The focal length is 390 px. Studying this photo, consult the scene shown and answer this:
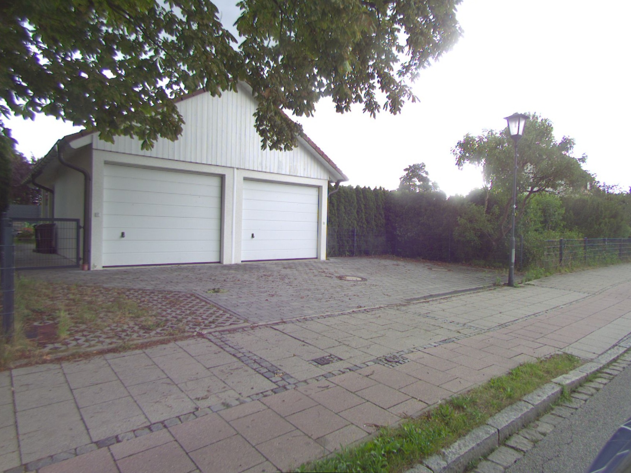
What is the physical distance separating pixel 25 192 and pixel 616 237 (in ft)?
121

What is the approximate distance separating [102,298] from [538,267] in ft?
36.5

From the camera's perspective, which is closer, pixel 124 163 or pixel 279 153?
pixel 124 163

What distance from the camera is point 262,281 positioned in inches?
318

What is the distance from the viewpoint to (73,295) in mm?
5968

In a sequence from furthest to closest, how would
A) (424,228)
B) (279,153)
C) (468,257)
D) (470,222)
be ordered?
(424,228) → (468,257) → (470,222) → (279,153)

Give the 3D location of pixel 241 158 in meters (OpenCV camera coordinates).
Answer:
(-1.97, -2.01, 10.50)

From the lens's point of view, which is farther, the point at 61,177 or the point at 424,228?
the point at 424,228

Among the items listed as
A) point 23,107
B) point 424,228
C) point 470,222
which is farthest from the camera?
point 424,228

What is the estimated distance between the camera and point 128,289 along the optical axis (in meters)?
6.63

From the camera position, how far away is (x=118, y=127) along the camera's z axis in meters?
5.36

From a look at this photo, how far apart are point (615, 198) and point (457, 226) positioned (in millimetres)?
12675

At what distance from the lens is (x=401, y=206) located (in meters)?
16.4

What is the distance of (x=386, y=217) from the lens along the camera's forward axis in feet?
55.9

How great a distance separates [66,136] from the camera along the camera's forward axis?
25.1 feet

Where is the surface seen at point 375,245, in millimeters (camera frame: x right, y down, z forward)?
(2475, 350, 16128)

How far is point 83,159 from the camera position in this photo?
29.8ft

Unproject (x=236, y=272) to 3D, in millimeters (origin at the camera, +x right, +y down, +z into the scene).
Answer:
(-1808, 801, 9000)

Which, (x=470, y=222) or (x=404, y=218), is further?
(x=404, y=218)

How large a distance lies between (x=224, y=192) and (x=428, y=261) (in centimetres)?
768

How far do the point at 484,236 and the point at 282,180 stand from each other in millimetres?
7865

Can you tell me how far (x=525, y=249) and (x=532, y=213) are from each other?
1.89 metres

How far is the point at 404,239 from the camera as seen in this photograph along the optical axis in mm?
15975
